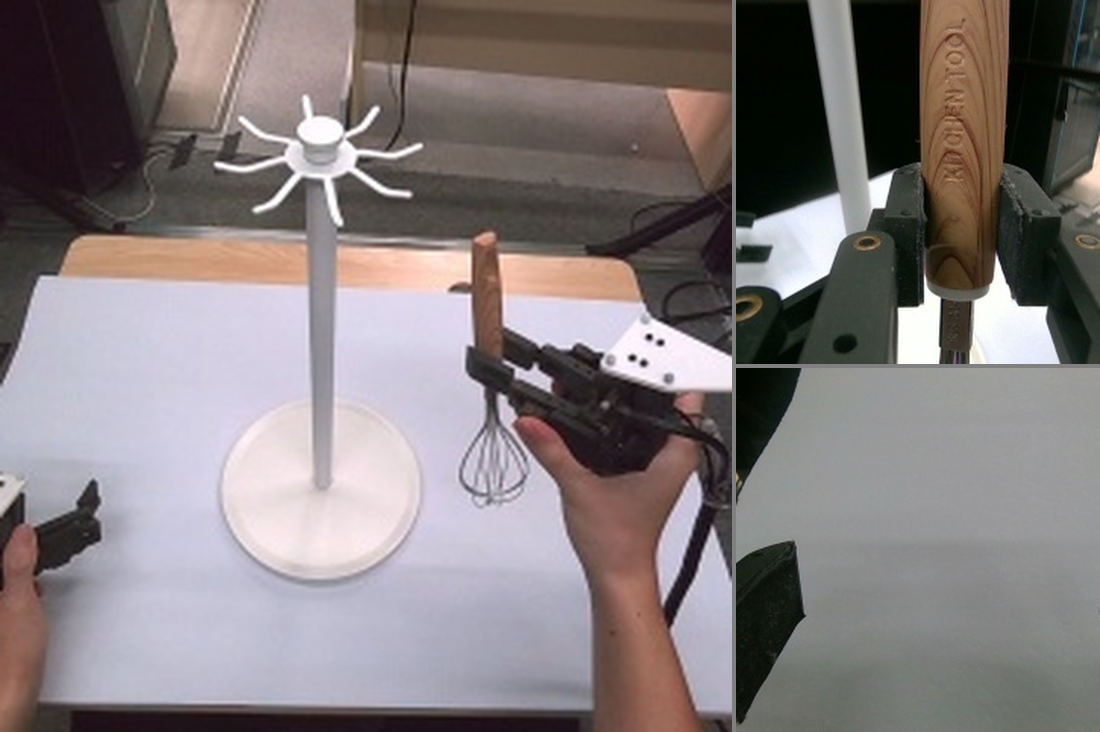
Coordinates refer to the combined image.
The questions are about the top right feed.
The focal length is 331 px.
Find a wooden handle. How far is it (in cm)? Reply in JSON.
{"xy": [964, 137], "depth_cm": 8.5}
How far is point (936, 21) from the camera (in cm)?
8.1
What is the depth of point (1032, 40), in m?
1.312
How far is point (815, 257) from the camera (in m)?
0.498
